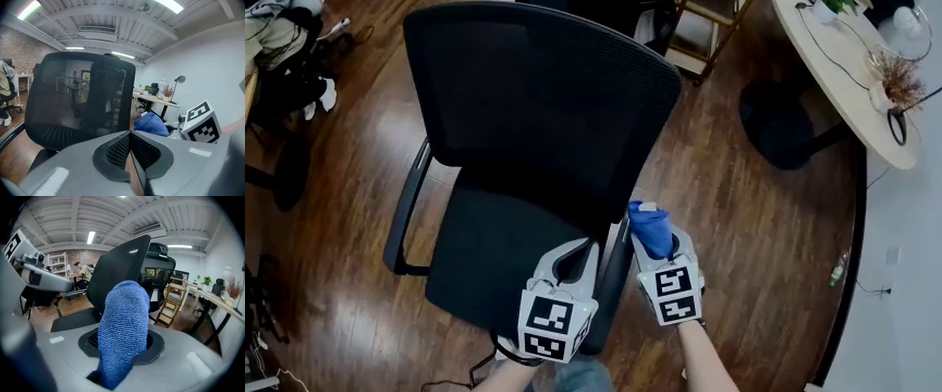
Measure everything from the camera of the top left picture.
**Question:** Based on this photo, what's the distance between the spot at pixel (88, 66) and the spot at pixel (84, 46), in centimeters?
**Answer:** 526.9 cm

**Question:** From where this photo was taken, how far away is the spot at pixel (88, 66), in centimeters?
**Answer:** 24.2 cm

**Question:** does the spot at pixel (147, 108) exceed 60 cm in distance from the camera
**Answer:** yes

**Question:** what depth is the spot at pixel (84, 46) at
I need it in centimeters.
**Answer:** 355.4 cm

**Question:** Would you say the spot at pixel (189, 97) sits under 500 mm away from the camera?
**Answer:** no

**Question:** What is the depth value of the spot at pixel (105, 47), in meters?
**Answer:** 3.567 m

